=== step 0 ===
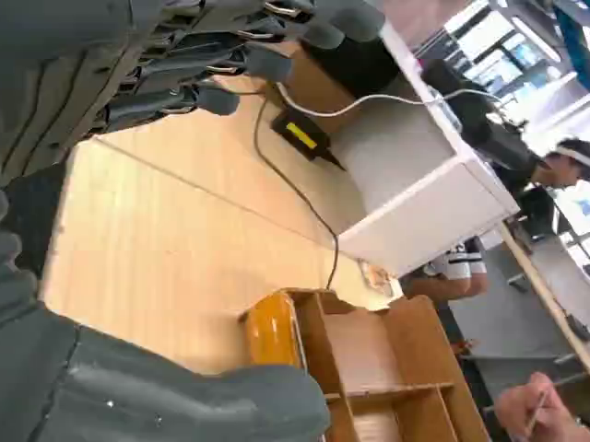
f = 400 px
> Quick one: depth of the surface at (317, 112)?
0.828 m.
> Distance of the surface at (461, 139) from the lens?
0.561 m.
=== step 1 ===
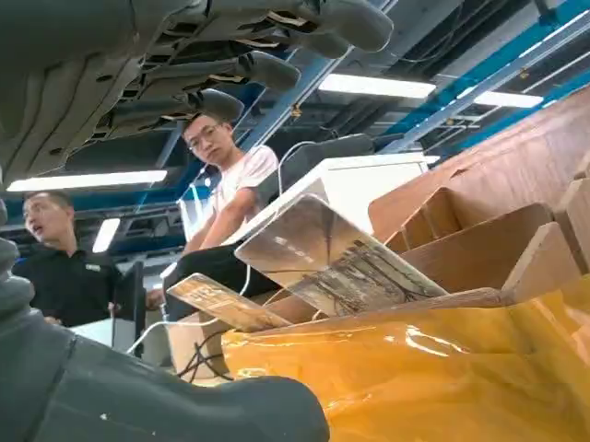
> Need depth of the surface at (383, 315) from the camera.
0.116 m.
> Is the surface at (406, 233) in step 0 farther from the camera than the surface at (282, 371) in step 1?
Yes.
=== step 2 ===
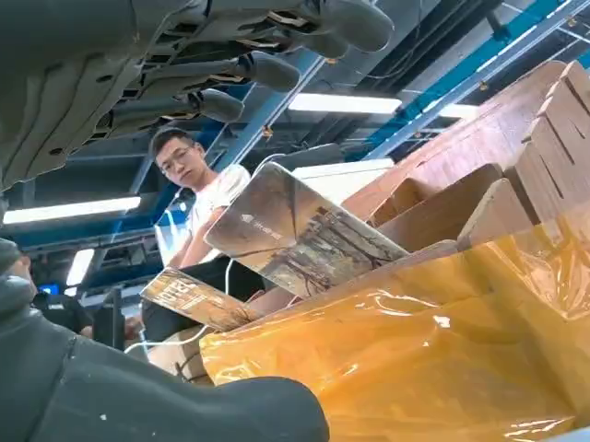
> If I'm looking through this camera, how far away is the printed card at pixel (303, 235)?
0.120 m.
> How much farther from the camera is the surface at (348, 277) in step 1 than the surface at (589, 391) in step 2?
0.038 m.
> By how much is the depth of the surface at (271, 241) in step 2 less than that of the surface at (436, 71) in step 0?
0.494 m.
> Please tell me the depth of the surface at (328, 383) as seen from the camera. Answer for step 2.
0.134 m.
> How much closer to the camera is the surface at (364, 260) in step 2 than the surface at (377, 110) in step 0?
0.704 m.
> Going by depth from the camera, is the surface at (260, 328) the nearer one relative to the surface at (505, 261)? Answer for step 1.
No.
